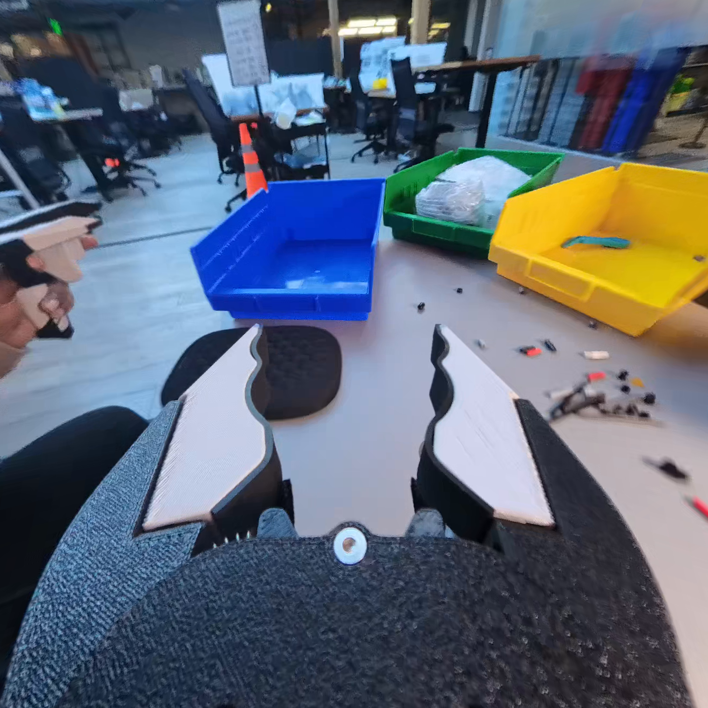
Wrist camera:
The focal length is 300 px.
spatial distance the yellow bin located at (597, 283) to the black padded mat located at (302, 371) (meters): 0.3
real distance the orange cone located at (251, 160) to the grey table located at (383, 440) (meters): 2.7
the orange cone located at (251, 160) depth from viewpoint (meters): 2.3
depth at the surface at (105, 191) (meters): 3.8
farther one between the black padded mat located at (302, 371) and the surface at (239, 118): surface at (239, 118)
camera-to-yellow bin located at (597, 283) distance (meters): 0.3
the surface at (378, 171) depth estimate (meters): 3.8
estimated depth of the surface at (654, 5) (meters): 2.9
